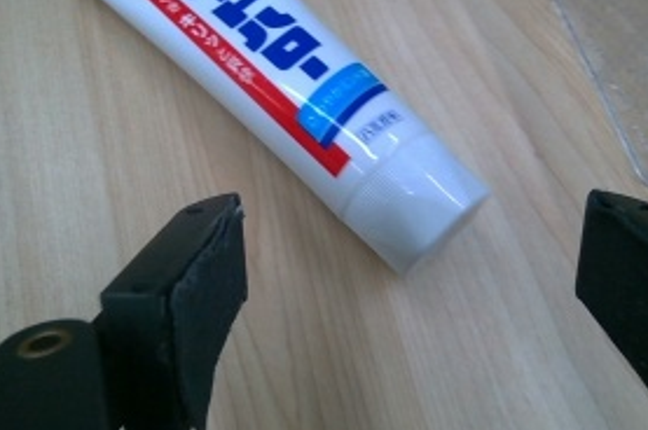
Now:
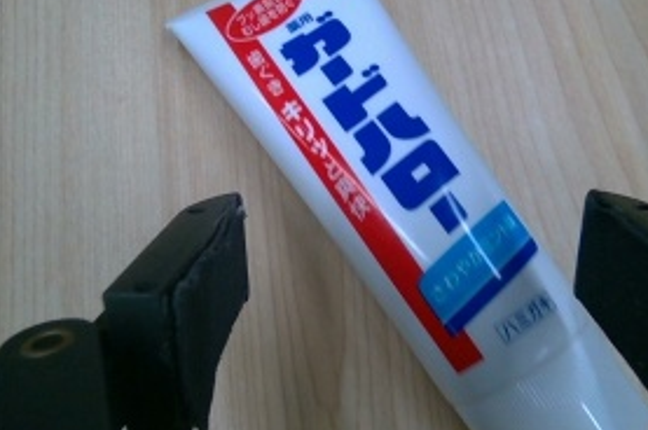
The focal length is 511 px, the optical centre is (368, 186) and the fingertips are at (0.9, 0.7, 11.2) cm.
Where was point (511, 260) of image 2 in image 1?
[365, 92]
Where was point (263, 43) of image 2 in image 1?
out of view
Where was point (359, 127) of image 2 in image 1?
[241, 24]
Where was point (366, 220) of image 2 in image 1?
[252, 83]
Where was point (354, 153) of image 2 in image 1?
[238, 40]
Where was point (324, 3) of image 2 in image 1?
out of view
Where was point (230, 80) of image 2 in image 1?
[135, 8]
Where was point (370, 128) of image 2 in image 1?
[250, 24]
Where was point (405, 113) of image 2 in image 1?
[277, 12]
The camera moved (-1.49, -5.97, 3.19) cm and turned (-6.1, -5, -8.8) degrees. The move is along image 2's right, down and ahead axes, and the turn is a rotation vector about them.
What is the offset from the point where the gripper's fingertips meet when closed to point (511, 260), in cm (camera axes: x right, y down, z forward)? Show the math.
Match in image 1: (365, 92)
Lens distortion: small
With the camera's turn undone = (365, 92) rotated by (6.1, 5, 8.8) degrees = (429, 38)
Parallax in y = 38 − 260 = -222 px
Pixels from centre = 38 − 186 = -148 px
Depth = (focal length × move down − pixels from centre × move ahead) ÷ parallax = (511 × (-5.97) − (-148) × 3.19) ÷ (-222) = (-3050.67 − (-472.12)) ÷ (-222) = -2578.55 ÷ (-222) = 11.6 cm
Right of the camera = (x − centre x) × depth ÷ focal length = (511 − 368) × 11.6 ÷ 511 = 3.2 cm
Down from the camera = (y − centre y) × depth ÷ focal length = (260 − 186) × 11.6 ÷ 511 = 1.7 cm
Offset = (right, down, depth) − fingertips = (3.2, 1.7, 11.6) − (0.9, 0.7, 11.2) = (2.3, 1.0, 0.4) cm
Between the fingers? maybe
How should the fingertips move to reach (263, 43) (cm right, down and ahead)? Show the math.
Match in image 1: out of view, so can't triangulate
Estimated depth ≈ 13.9 cm
Right of the camera = (x − centre x) × depth ÷ focal length = (263 − 368) × 13.9 ÷ 511 = -2.9 cm
Down from the camera = (y − centre y) × depth ÷ focal length = (43 − 186) × 13.9 ÷ 511 = -3.9 cm
Offset = (right, down, depth) − fingertips = (-2.9, -3.9, 13.9) − (0.9, 0.7, 11.2) = (-3.8, -4.6, 2.7) cm
Between the fingers? no
